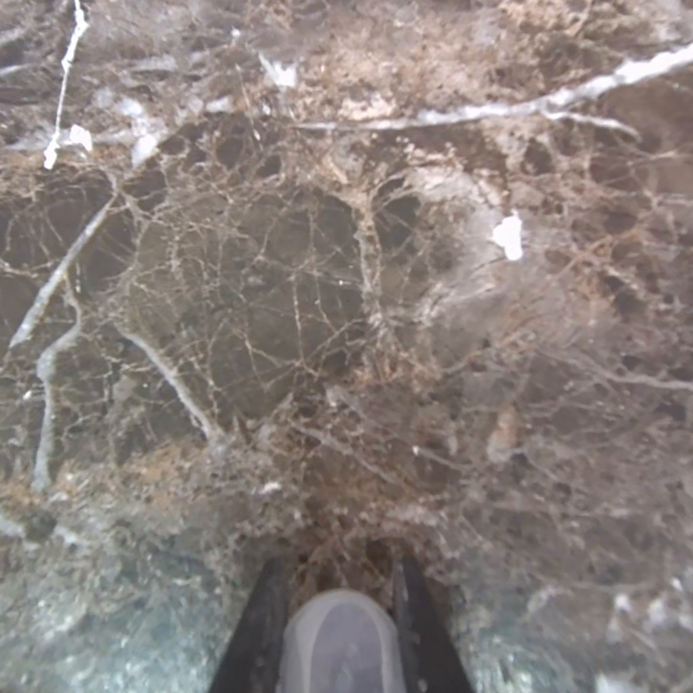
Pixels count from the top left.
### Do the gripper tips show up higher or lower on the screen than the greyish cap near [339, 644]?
In the image, the gripper tips appear higher than the greyish cap near [339, 644].

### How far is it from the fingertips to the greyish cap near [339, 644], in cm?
That's about 2.5 centimetres.

